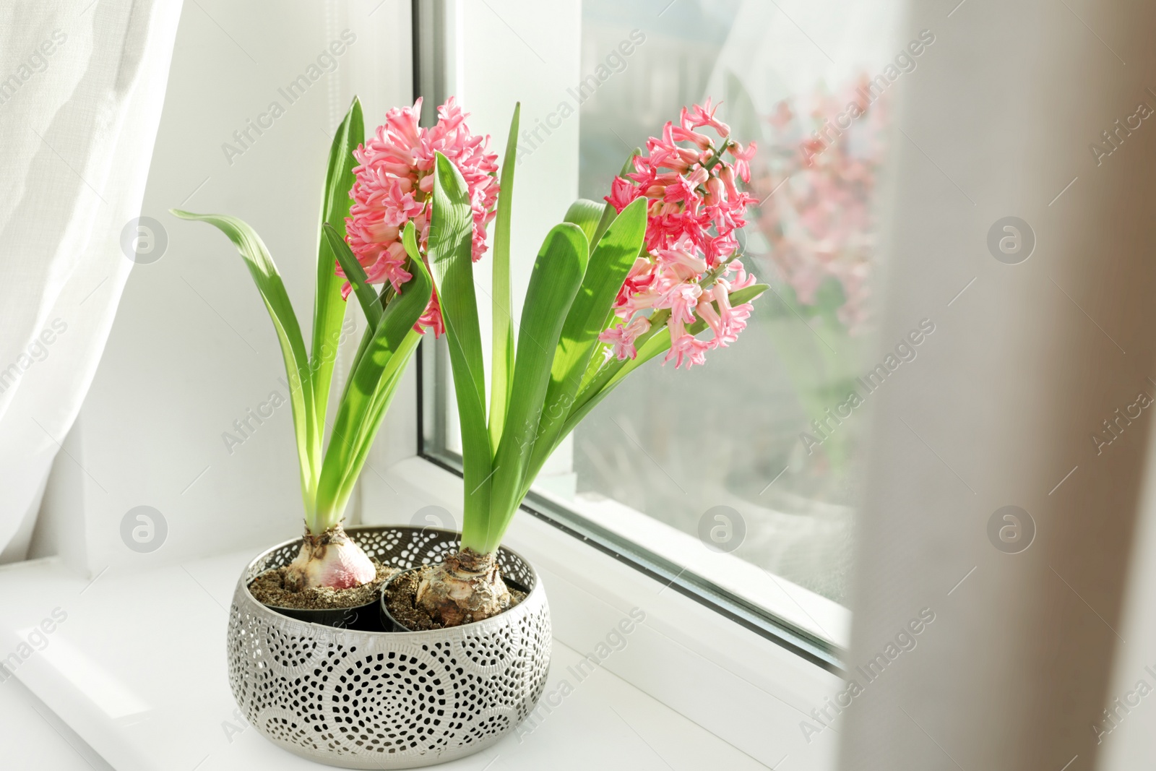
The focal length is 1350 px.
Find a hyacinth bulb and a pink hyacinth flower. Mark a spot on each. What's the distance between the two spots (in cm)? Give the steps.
Hyacinth bulb: at (464, 589), depth ≈ 88.5 cm
Pink hyacinth flower: at (410, 192), depth ≈ 83.4 cm
Offset across the image ≈ 25.4 cm
Depth offset = 88.5 - 83.4 = 5.1 cm
Total distance = sqrt(offset across the image^2 + depth offset^2) = sqrt(25.4^2 + 5.1^2) = 25.9 cm
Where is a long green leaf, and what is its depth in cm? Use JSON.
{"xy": [462, 333], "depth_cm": 84.6}
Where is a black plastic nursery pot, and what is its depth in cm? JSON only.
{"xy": [339, 616], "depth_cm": 91.6}
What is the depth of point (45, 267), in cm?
100.8
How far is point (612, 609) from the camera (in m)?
1.055
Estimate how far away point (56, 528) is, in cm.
123.8
